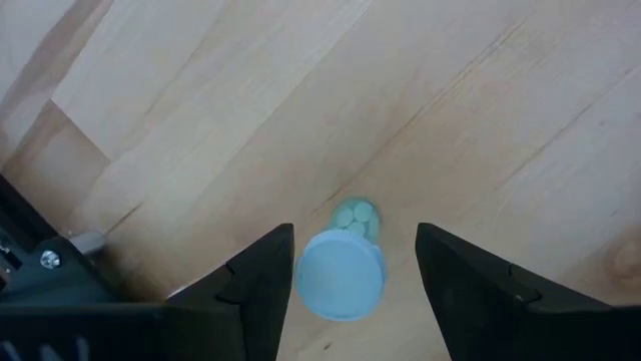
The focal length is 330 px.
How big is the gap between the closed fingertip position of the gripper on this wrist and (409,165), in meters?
0.054

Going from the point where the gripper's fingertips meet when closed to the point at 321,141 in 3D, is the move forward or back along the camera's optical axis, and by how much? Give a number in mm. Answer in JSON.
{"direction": "forward", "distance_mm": 42}

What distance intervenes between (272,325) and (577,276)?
0.140m

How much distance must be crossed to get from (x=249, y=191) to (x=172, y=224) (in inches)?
1.94

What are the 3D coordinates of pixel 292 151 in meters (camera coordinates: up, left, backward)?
(0.015, 0.015, -0.155)

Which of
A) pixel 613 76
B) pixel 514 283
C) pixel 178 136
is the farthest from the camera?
pixel 178 136

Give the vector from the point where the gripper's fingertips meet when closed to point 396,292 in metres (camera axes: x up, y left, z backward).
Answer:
(-0.034, -0.025, -0.048)

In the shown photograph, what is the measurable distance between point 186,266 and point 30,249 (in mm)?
84

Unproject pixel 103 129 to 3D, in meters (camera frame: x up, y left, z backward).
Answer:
(0.029, 0.117, -0.171)

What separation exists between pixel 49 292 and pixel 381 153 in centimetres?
18.0

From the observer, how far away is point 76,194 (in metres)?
0.182

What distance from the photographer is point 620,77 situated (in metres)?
0.126

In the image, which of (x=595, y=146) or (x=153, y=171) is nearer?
(x=595, y=146)

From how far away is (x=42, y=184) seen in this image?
0.185 m

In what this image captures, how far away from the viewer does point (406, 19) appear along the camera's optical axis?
0.448 feet

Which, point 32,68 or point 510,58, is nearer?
point 510,58

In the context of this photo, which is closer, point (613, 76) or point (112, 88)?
point (613, 76)

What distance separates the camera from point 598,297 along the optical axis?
5.57 inches

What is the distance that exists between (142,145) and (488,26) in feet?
0.565

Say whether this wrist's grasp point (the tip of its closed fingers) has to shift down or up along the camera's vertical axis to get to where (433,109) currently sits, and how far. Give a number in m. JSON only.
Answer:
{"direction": "up", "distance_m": 0.051}

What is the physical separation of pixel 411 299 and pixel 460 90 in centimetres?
9.9

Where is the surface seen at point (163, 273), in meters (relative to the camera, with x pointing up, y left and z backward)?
(-0.050, 0.089, -0.181)

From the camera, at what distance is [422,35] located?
5.37 inches

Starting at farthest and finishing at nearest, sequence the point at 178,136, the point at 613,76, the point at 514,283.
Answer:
the point at 178,136 → the point at 613,76 → the point at 514,283

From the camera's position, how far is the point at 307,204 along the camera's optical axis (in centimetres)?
15.8

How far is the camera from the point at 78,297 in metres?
0.163

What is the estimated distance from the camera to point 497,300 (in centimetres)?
6.3
